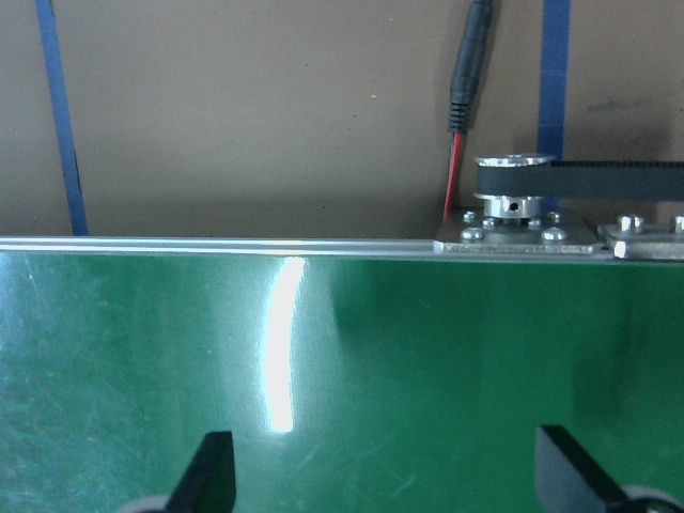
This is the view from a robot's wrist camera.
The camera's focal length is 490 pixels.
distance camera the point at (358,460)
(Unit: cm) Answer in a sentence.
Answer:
The range from the camera to the point at (358,460) is 18.0 cm.
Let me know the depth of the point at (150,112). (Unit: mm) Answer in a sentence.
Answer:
The point at (150,112) is at a depth of 246 mm.
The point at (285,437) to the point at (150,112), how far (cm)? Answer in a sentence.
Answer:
In the real scene, the point at (285,437) and the point at (150,112) are separated by 17.0 cm, point to point.
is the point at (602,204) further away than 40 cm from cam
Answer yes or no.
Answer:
No.
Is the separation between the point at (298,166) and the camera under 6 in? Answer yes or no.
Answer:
No.
